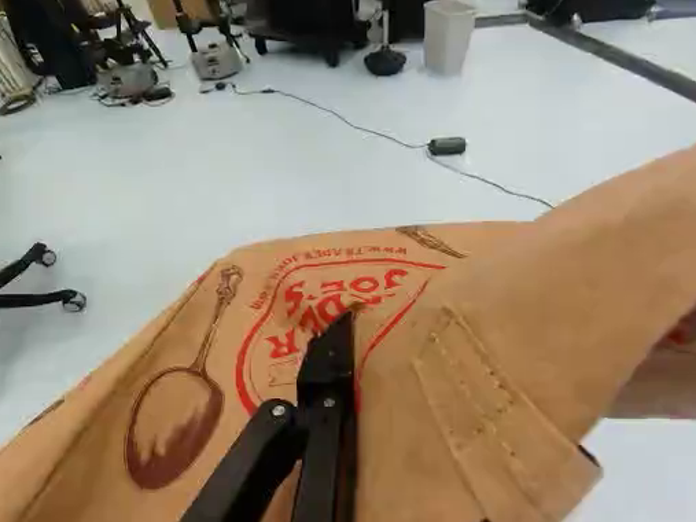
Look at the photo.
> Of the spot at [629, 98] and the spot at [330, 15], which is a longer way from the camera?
The spot at [330, 15].
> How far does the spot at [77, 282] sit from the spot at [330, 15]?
About 2.48 meters.
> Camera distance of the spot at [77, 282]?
About 1.35 meters.
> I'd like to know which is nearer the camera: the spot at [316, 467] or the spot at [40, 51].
The spot at [316, 467].
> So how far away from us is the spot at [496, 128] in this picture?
About 1.96 meters.
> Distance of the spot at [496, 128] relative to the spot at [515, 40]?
About 1.76 meters.
